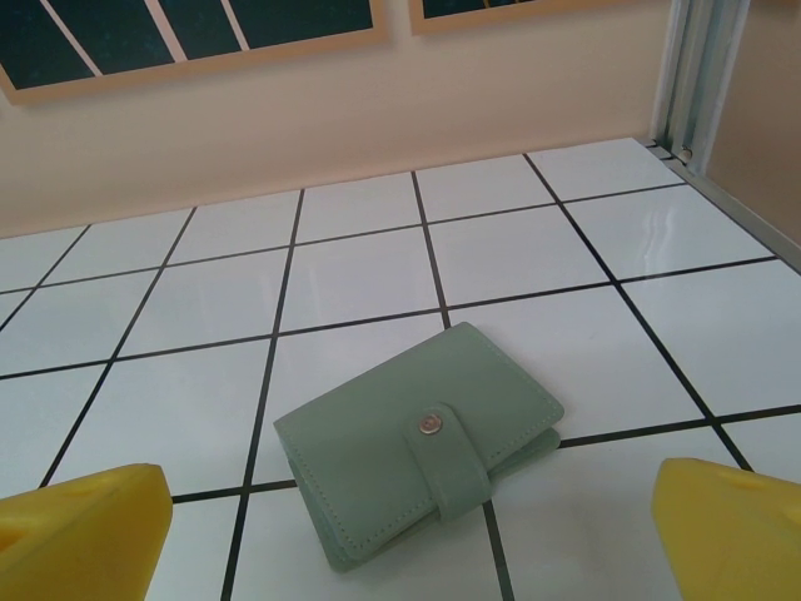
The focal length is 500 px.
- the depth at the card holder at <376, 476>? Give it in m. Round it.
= 0.20
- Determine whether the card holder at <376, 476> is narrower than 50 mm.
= no
